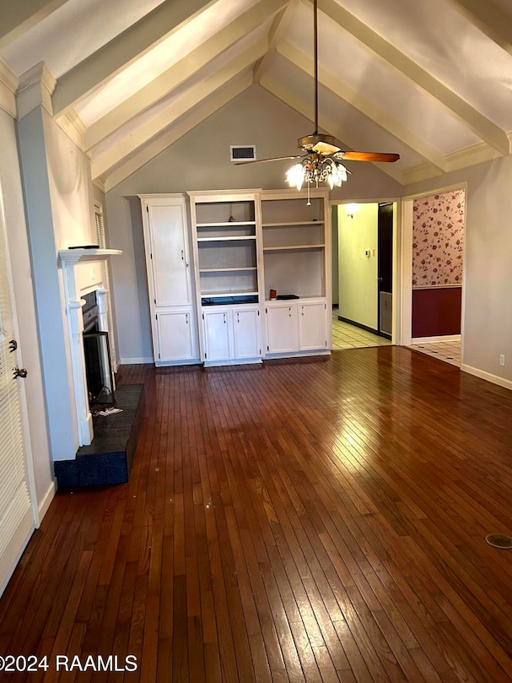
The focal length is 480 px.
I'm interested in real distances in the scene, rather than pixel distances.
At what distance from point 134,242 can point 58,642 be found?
5.92 m

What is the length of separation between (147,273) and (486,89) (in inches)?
185

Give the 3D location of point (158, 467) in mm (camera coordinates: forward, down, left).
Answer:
(3726, 976, 760)

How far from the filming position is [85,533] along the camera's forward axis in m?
2.86

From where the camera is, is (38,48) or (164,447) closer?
(38,48)

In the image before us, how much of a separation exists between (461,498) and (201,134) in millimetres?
5990

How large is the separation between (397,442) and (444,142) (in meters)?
3.81

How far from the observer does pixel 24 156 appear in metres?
3.04

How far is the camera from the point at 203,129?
695 cm

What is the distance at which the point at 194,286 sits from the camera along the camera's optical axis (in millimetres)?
6986

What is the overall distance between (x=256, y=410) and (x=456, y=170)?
3.86 metres

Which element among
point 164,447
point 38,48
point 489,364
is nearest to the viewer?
point 38,48

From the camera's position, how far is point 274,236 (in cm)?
744

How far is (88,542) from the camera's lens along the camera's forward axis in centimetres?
277

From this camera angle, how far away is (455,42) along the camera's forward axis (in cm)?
393

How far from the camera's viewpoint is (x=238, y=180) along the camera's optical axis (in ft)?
23.4

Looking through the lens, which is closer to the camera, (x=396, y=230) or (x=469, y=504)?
(x=469, y=504)

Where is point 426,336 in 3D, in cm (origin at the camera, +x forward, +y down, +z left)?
(794, -9, -283)

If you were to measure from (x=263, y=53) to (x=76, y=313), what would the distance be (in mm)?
4186

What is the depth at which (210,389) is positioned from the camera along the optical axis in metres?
5.84

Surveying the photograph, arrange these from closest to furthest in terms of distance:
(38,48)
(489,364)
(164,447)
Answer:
(38,48)
(164,447)
(489,364)

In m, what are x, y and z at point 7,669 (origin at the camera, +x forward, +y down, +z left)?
(1.92, 1.31, 0.99)
